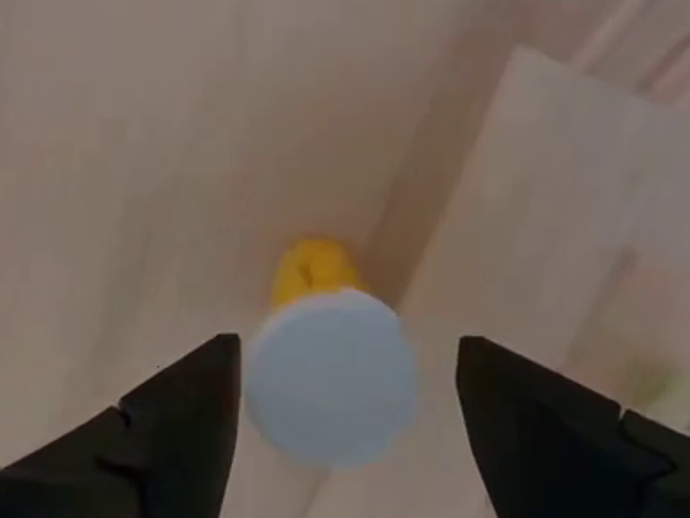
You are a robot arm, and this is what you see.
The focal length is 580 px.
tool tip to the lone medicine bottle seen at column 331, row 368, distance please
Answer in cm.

2.5 centimeters

